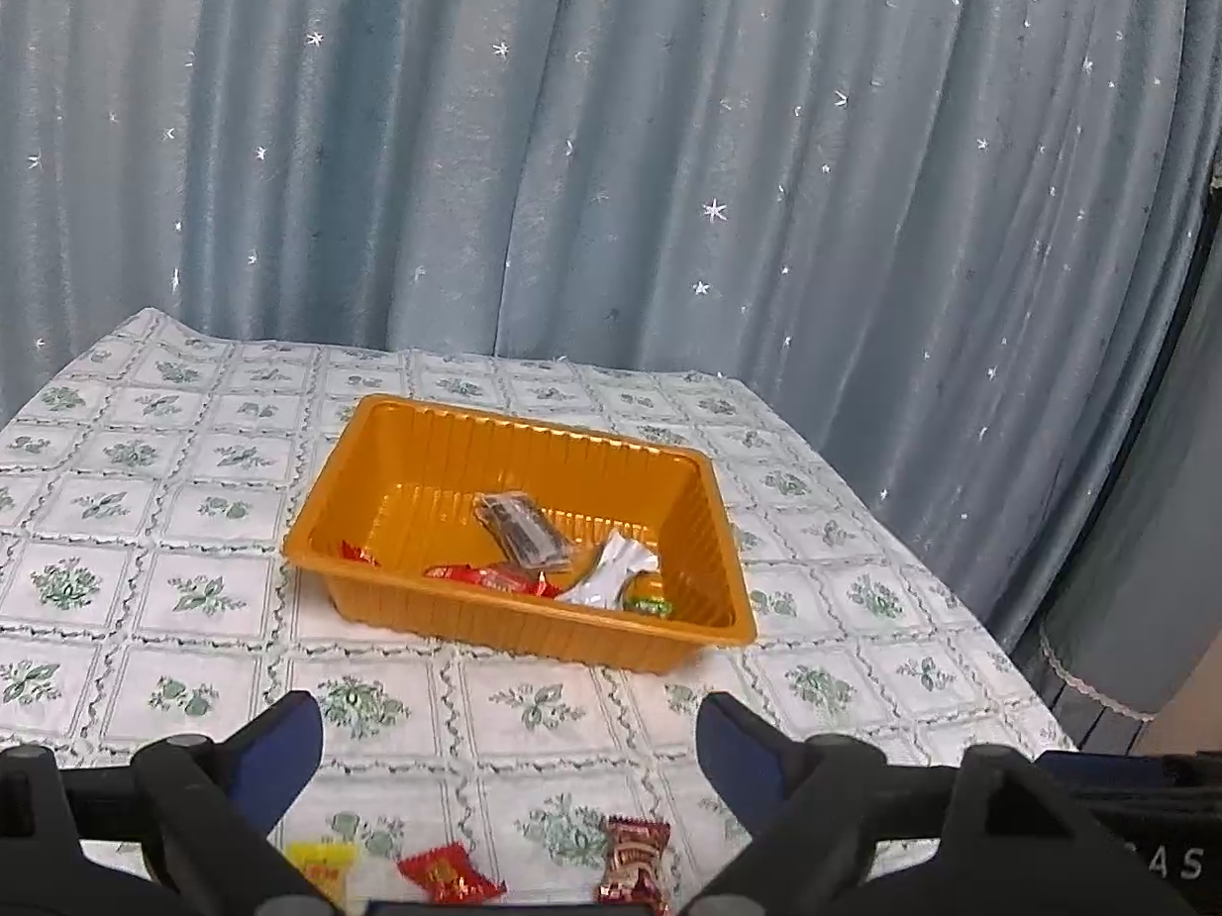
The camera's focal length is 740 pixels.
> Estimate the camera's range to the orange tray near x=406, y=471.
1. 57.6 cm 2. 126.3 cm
1
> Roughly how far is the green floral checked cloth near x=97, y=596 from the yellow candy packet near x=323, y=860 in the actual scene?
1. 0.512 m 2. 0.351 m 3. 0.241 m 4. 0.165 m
3
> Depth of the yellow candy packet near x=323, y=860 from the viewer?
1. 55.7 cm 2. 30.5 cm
2
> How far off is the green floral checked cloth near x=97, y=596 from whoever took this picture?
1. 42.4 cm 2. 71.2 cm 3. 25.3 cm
1
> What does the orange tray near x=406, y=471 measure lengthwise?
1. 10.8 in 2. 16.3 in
1
